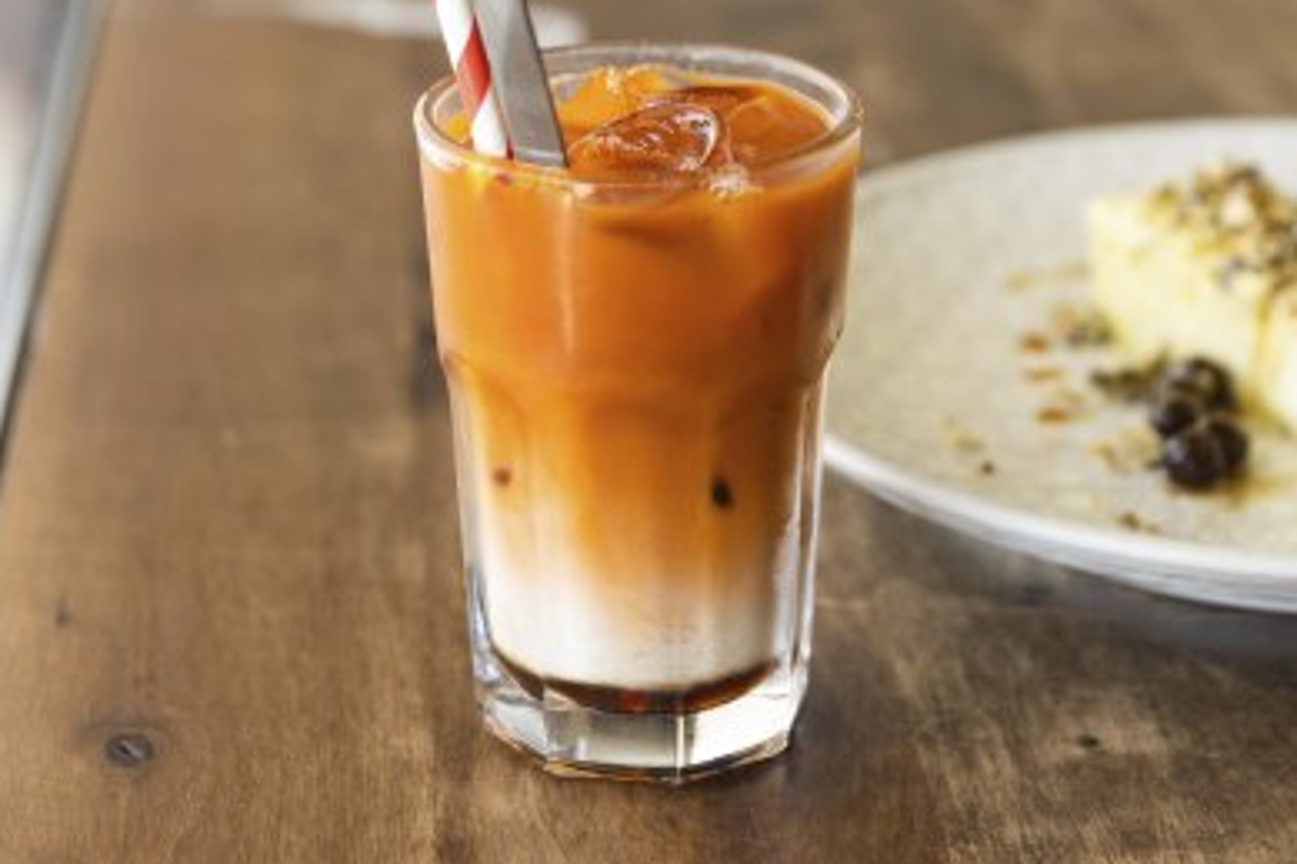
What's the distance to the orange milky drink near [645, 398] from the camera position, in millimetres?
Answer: 695 mm
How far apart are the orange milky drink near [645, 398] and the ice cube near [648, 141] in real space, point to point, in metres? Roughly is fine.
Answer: 0.05 m
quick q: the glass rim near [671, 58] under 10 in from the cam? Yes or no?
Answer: no
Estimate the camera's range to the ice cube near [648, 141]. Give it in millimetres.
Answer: 685 mm
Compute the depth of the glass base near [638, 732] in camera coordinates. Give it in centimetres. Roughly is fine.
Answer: 72 cm
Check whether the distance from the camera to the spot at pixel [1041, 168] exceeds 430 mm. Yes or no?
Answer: yes
